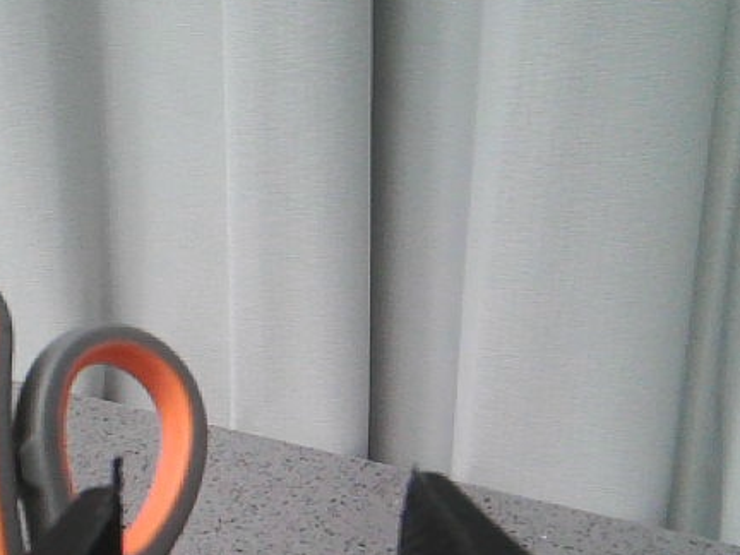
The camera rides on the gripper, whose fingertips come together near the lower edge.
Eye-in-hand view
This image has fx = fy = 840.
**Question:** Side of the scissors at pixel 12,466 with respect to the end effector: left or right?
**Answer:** left

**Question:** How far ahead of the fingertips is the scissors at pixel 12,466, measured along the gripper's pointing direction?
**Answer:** 2.3 centimeters

